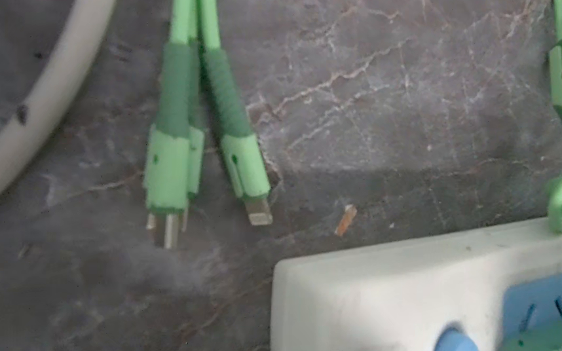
Estimate the distance from the camera to pixel (381,198). A rough figure will do. -> 123 millimetres
Compared with pixel (443,232), is pixel (150,80) closer to the camera? -> yes
Pixel (40,253) — depth? A rough figure will do. -> 95 millimetres
Depth of pixel (133,205) from the viewer? A rough figure will do. -> 100 millimetres
